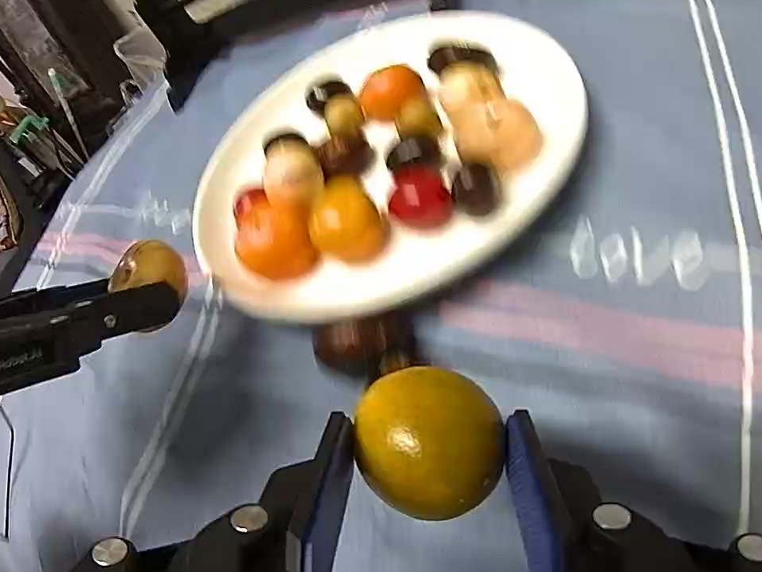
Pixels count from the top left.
Question: Would the white oval plate at (539, 72) appear on the right or left if this photo were shown unmirrored?
A: left
B: right
Answer: B

Question: Compared with the left side of the image, does the right side show less or more of the white oval plate at (539, 72)?
A: more
B: less
Answer: A

